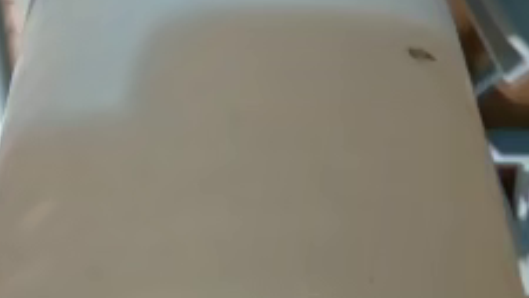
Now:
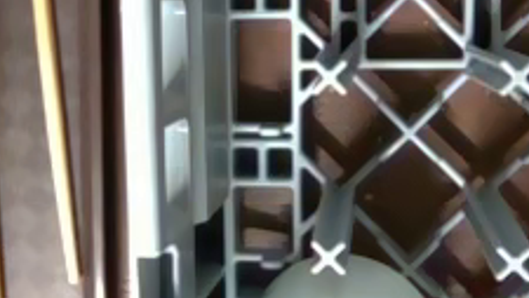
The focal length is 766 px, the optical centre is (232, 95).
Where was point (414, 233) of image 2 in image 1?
out of view
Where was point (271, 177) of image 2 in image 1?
out of view
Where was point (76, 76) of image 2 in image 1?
out of view
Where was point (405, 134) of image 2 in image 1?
out of view
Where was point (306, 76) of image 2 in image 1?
out of view
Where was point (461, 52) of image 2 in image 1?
out of view
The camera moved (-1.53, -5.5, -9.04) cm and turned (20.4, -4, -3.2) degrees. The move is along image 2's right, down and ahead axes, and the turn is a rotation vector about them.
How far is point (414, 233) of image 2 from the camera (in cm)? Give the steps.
Match in image 1: out of view, so can't triangulate
Depth: about 31.1 cm
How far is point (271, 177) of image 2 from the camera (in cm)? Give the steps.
Match in image 1: out of view, so can't triangulate
Depth: about 30.9 cm
